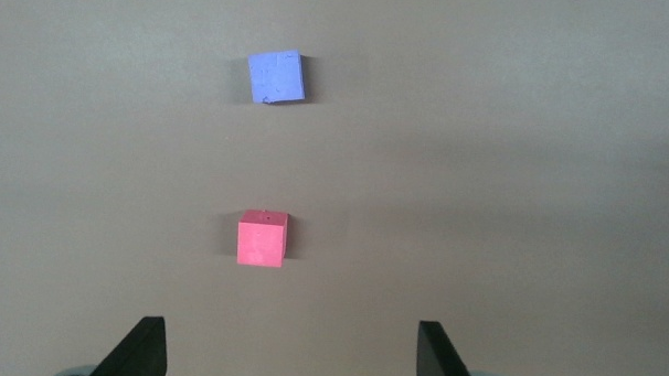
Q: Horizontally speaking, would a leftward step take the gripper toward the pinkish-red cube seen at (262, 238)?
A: yep
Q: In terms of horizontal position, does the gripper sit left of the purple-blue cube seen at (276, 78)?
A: nope
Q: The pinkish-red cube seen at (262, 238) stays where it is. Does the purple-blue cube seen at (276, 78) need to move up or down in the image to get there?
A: down
